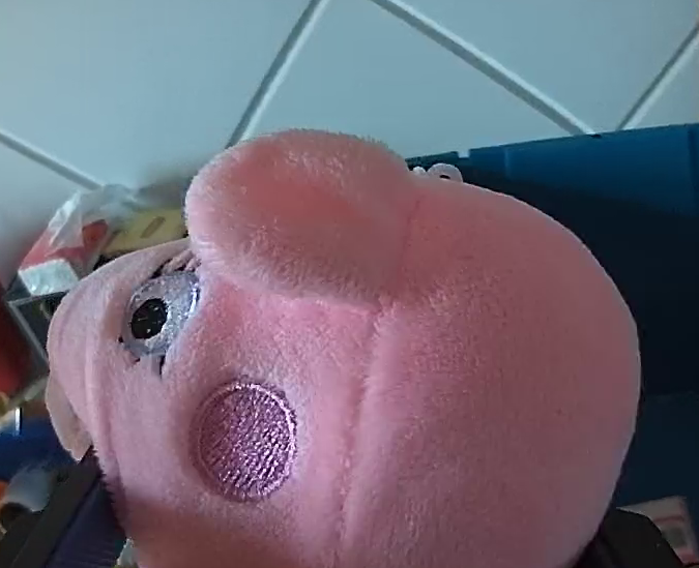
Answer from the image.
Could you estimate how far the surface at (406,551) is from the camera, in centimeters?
7.9
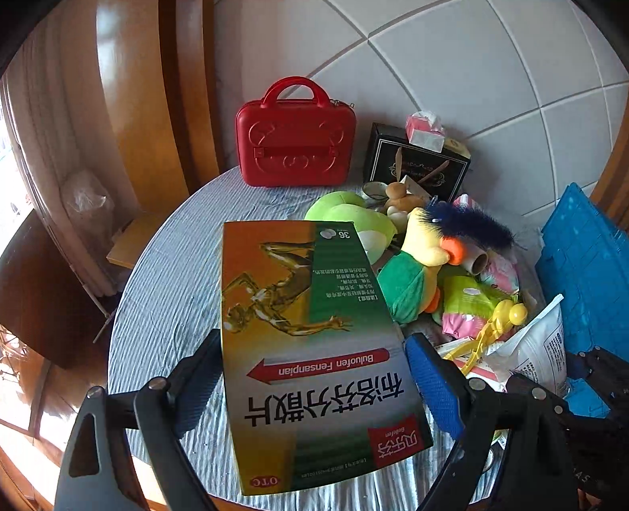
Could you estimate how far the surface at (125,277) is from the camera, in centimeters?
119.0
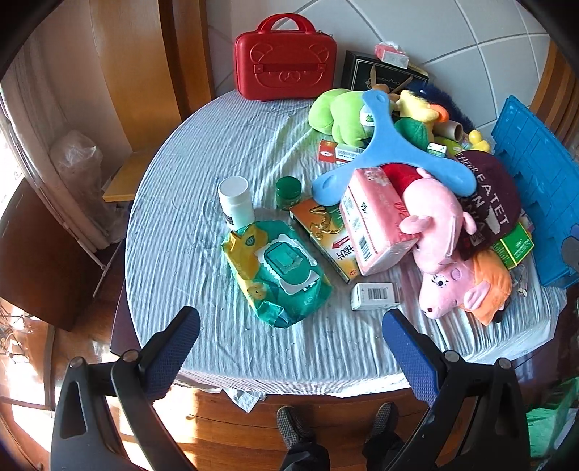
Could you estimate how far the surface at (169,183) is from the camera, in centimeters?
40.1
